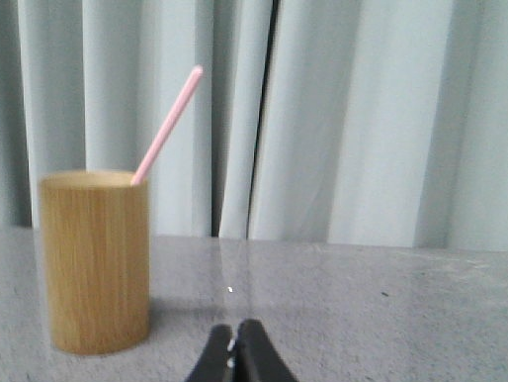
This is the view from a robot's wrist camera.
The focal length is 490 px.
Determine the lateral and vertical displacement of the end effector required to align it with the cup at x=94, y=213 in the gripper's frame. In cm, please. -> The sideways and vertical offset from the gripper's axis to the cup at x=94, y=213 is 10.4 centimeters to the left and 4.1 centimeters down.
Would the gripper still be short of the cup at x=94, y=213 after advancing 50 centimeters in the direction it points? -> No
